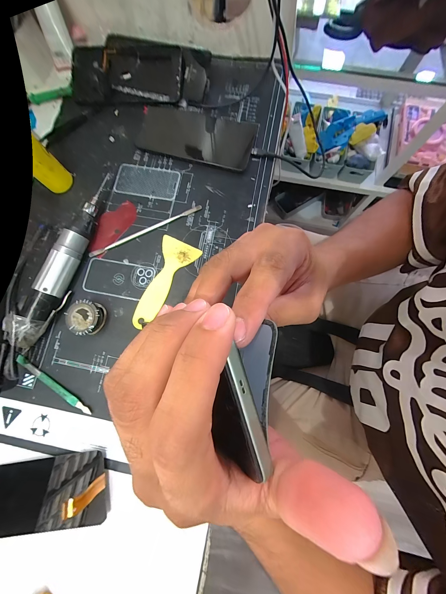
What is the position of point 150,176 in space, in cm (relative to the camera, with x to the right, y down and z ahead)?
(-10.2, -16.9, 31.7)

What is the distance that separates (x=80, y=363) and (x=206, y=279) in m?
0.228

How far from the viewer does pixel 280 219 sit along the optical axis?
1.112m

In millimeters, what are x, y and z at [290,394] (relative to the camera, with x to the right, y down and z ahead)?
(142, 206, 478)

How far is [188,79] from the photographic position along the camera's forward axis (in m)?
0.321

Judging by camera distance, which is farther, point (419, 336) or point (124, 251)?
point (124, 251)

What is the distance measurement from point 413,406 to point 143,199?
0.386 meters

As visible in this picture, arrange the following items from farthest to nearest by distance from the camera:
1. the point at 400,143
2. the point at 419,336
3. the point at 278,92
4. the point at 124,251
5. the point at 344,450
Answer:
1. the point at 400,143
2. the point at 344,450
3. the point at 278,92
4. the point at 124,251
5. the point at 419,336

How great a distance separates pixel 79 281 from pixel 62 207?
11.3 cm

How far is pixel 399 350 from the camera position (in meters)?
0.257

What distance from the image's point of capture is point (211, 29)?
313 mm

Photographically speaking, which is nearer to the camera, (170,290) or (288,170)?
(170,290)

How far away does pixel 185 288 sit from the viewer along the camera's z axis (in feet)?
0.957

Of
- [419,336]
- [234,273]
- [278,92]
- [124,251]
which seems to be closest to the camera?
[234,273]

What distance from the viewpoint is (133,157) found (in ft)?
1.061

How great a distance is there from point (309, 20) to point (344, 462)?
94.8 cm

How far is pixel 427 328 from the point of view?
23.0 centimetres

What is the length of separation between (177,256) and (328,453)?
1.419ft

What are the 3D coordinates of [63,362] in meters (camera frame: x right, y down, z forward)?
(-0.196, 0.081, 0.278)

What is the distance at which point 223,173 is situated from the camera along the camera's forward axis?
1.045ft

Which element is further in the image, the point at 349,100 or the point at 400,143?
the point at 349,100

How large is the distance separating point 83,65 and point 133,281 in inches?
12.75

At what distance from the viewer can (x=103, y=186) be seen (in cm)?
31.4
